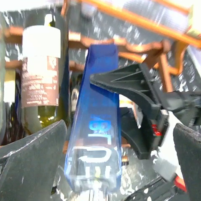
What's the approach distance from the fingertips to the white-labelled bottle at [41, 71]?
approx. 125 mm
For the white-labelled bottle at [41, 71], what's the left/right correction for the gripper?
left: 116 mm
